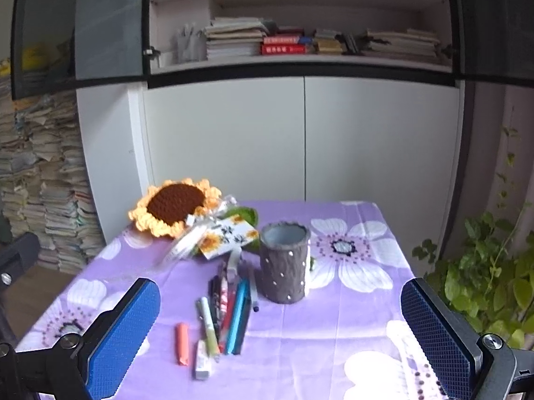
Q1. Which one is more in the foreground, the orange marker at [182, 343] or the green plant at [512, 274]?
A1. The orange marker, by the look of it.

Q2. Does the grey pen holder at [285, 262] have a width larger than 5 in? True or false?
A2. false

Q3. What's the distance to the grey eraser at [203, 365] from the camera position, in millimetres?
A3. 272 mm from the camera.

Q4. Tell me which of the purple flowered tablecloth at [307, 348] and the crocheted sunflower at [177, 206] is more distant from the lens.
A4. The more distant is the crocheted sunflower.

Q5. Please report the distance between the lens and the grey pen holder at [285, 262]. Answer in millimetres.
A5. I'd estimate 358 mm.

